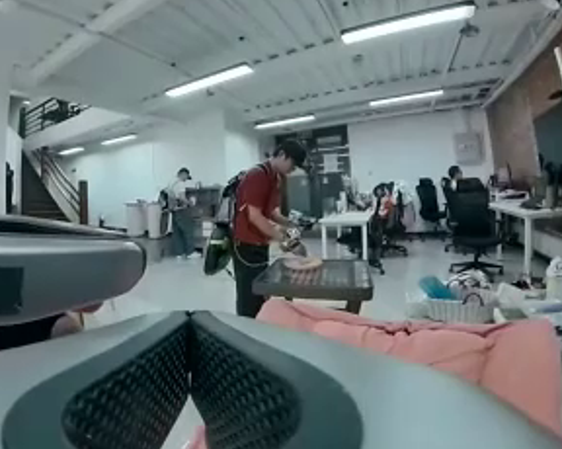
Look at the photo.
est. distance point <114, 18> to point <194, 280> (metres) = 3.25
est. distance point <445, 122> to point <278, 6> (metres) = 4.20
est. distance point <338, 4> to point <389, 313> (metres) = 2.99
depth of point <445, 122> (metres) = 5.30
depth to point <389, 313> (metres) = 2.91
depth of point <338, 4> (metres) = 2.52
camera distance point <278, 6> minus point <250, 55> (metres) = -1.01
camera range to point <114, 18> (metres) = 1.88
